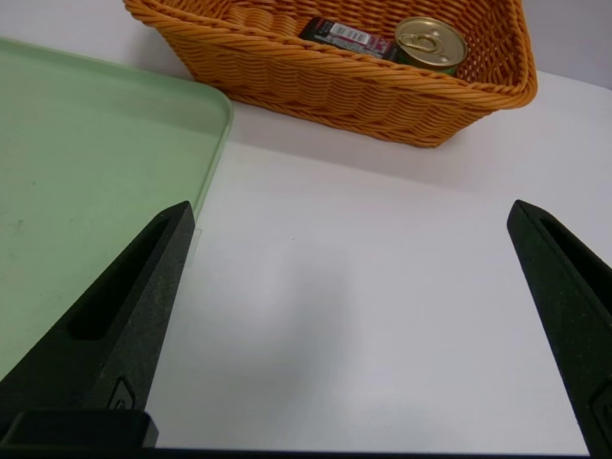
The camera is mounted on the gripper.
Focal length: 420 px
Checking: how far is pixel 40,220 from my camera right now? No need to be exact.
0.27m
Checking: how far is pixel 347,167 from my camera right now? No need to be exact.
0.34m
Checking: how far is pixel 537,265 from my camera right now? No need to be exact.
0.10m
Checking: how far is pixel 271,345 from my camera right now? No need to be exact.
0.25m
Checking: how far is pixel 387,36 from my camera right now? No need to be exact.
0.42m
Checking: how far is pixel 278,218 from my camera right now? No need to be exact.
0.30m
